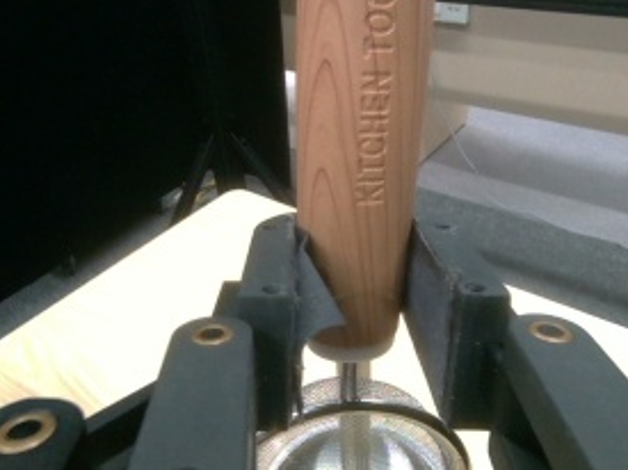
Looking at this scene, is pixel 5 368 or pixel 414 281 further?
pixel 5 368

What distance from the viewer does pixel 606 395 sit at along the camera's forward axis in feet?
0.193

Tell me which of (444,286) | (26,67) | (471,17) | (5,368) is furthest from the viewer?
(471,17)

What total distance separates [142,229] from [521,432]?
180.5 centimetres

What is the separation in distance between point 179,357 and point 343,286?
0.135 feet

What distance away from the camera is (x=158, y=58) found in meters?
1.417

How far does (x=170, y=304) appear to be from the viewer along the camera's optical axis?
0.534 m

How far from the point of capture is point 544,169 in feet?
6.340

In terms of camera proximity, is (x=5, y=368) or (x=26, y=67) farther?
(x=26, y=67)

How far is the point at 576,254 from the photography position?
1.545 metres

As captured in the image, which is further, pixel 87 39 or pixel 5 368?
pixel 87 39

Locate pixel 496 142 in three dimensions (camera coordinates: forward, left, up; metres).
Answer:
(2.127, -0.782, 0.397)

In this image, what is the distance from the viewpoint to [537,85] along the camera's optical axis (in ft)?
4.906

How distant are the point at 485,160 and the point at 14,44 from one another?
1654 mm

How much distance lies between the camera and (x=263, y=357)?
0.076 m

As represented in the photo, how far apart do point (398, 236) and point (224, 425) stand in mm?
54

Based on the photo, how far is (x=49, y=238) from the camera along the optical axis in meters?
1.369

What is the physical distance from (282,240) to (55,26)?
133.0 centimetres

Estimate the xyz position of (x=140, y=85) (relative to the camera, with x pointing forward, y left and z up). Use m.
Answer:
(1.406, 0.499, 0.431)

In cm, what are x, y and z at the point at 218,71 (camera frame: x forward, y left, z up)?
(146.0, 28.6, 48.7)

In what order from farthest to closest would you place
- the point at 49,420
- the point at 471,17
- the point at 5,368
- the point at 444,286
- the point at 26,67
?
1. the point at 471,17
2. the point at 26,67
3. the point at 5,368
4. the point at 444,286
5. the point at 49,420

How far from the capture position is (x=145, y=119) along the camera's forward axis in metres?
1.460

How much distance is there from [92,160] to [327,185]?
144.5 centimetres
